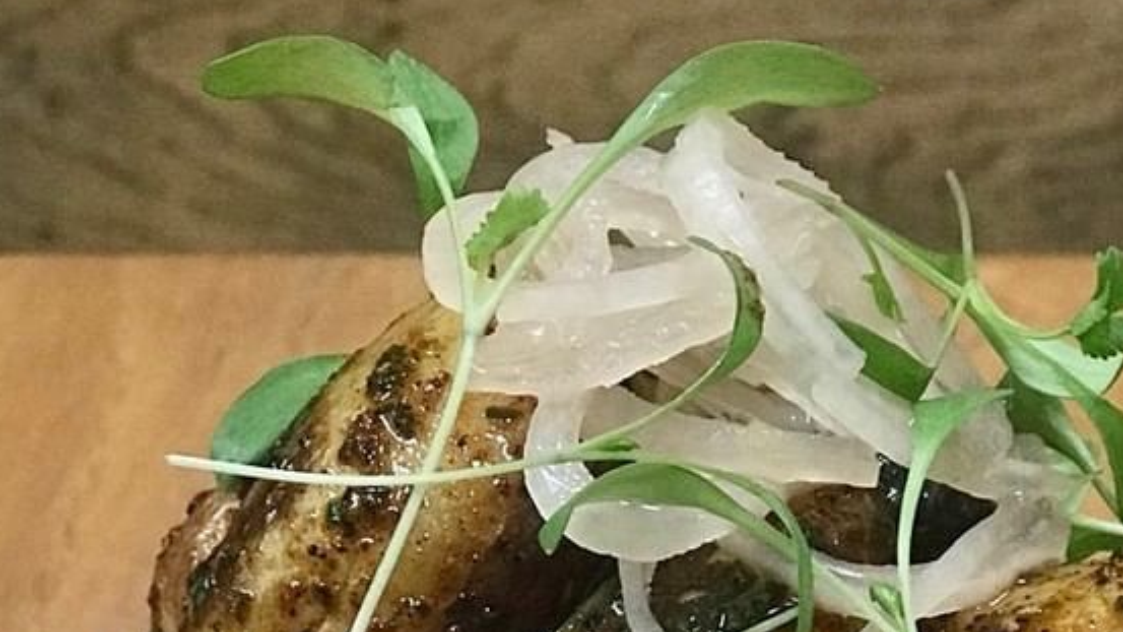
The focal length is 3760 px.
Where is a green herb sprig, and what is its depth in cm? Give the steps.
Pixel: (451, 161)
Endpoints: (425, 212), (827, 47)
Size in pixels = sqrt((827 - 425)^2 + (212 - 47)^2) = 435 px
Actual size: about 3.5 cm
Depth = focal length * actual size / size in pixels = 3760 * 3.5 / 435 = 30.3 cm
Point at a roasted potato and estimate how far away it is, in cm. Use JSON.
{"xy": [287, 612], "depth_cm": 30.5}
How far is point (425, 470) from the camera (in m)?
0.298
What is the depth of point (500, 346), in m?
0.301
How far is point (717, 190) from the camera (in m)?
0.303
